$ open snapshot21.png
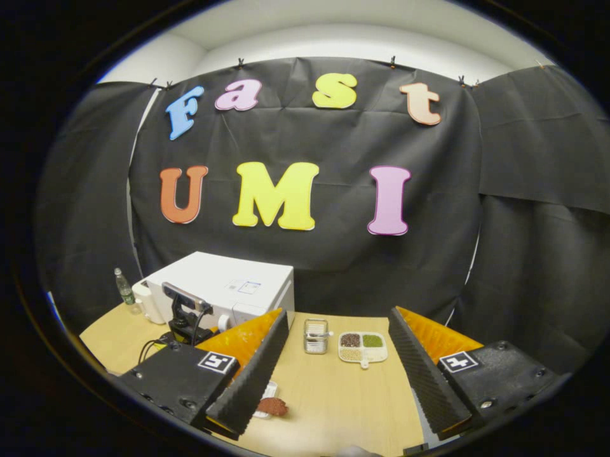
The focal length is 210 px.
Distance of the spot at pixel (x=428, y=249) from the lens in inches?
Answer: roughly 27.5 inches
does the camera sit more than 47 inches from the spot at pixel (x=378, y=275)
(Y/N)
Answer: N
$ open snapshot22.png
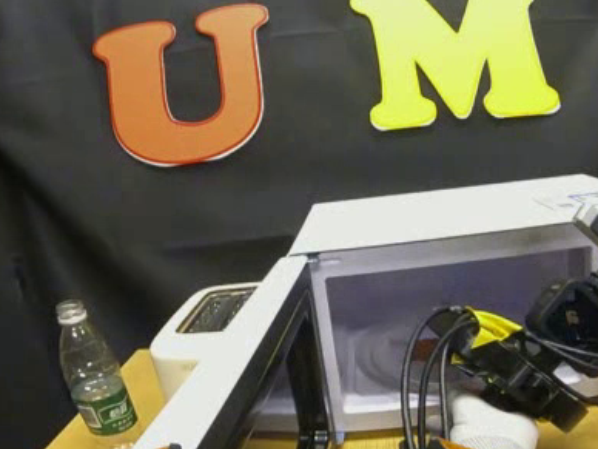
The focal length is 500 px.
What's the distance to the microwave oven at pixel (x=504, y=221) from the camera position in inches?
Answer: roughly 16.4 inches
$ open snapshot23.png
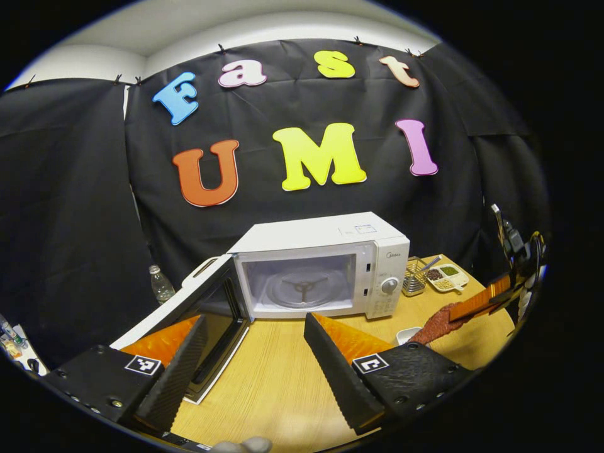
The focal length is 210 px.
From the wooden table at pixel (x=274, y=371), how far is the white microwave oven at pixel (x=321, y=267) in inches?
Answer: roughly 15.1 inches
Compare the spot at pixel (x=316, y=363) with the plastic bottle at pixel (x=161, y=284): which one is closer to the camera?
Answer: the spot at pixel (x=316, y=363)
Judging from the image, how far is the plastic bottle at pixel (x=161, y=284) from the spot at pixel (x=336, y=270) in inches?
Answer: roughly 20.2 inches
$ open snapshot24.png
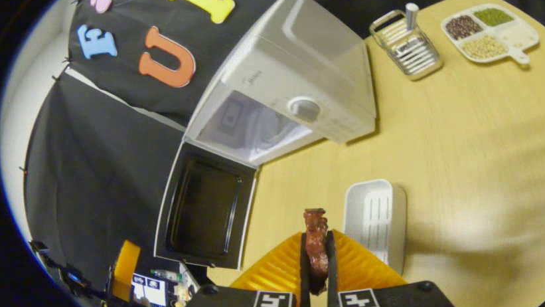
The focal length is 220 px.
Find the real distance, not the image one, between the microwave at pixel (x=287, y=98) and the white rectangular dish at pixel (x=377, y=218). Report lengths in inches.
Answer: roughly 8.6 inches
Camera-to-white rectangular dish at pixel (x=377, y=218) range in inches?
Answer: roughly 9.8 inches
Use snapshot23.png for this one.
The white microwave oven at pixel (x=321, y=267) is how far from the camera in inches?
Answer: roughly 24.6 inches
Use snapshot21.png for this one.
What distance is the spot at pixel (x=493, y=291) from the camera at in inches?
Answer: roughly 17.8 inches
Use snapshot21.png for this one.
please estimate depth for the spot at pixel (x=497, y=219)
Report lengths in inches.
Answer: roughly 19.1 inches
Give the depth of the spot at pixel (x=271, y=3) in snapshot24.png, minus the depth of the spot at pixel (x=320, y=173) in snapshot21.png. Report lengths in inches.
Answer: -11.3 inches
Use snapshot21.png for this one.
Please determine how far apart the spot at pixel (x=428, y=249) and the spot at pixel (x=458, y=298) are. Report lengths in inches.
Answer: roughly 13.7 inches
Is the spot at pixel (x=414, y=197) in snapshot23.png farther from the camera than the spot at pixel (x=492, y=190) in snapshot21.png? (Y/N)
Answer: Y
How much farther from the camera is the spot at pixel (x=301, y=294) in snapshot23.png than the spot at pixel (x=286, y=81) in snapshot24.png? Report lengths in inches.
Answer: 11.4 inches
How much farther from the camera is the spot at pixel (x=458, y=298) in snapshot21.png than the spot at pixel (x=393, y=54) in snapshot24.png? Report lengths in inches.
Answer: 16.3 inches
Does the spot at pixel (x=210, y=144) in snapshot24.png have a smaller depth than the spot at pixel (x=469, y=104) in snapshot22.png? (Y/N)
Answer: Y
